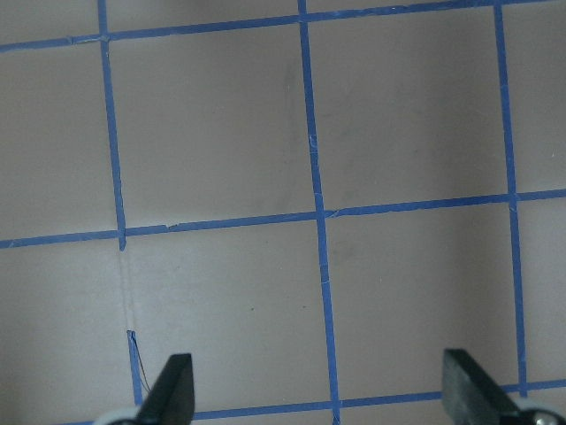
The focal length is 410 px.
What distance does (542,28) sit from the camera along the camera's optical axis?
498 mm

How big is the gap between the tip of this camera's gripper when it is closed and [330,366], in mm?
382

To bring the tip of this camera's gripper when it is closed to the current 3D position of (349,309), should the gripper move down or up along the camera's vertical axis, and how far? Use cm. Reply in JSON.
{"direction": "down", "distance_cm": 6.3}

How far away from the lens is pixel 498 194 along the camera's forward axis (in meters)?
0.506

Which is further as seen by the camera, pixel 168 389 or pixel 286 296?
pixel 286 296

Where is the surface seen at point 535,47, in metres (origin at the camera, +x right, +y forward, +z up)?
(0.306, 0.499, 0.201)

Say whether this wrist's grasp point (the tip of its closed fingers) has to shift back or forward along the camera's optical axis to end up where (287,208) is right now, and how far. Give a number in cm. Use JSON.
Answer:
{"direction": "forward", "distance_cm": 34.7}

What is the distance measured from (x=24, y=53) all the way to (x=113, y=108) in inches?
5.05

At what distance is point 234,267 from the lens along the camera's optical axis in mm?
510

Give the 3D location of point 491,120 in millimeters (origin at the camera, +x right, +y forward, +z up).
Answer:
(252, 503, 112)

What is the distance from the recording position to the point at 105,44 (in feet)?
1.634

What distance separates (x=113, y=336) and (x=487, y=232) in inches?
19.00

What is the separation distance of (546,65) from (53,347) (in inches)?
27.62

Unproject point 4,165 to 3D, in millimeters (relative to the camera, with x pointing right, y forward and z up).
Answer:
(-345, 505, 58)

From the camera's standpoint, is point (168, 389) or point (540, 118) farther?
point (540, 118)

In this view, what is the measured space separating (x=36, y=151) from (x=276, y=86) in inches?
12.00

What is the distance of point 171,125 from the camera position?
0.503m

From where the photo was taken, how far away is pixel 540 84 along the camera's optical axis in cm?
50.1

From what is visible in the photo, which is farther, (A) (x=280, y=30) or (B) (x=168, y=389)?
(A) (x=280, y=30)

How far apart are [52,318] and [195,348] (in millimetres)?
183

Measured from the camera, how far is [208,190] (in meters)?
0.506

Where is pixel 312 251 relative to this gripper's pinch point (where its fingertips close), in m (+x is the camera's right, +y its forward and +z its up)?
(0.023, 0.349, 0.009)

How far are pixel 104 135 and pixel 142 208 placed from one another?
101mm

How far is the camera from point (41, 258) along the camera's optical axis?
0.509 metres

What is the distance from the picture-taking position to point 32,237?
50.8 centimetres
